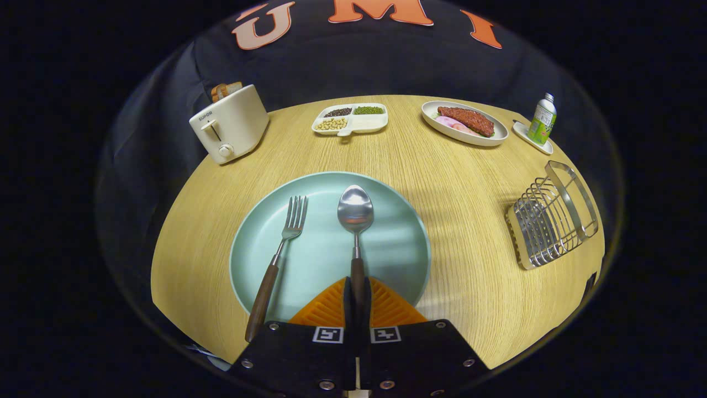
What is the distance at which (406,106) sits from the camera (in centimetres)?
39.1

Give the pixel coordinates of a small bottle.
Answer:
(542, 119)

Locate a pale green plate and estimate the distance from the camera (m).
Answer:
(397, 243), 0.172 m

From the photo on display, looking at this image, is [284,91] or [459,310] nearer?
[459,310]

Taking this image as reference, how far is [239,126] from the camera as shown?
0.27 metres

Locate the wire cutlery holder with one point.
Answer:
(552,221)

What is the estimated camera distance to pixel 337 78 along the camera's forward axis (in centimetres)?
48.7

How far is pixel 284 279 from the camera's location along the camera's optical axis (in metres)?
0.16

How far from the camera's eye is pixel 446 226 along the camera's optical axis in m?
0.19

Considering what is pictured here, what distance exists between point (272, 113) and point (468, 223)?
2.099ft

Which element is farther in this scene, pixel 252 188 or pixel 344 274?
pixel 252 188

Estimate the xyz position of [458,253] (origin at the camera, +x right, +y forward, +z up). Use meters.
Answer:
(0.106, 0.165, -0.057)

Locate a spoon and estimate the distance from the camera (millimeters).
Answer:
(355, 215), 190 millimeters

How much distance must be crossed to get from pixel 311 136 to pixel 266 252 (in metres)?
0.27

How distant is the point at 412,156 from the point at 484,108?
438mm

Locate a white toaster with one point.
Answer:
[229,124]

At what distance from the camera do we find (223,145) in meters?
0.28

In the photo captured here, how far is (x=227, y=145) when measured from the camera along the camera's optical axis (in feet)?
0.92

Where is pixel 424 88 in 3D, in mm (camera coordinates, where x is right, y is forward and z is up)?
(241, 492, 493)

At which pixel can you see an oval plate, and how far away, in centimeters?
[464,122], 29.1 centimeters

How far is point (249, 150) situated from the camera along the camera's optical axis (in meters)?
0.32

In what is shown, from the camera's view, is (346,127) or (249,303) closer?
(249,303)

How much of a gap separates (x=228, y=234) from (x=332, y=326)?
0.22 meters
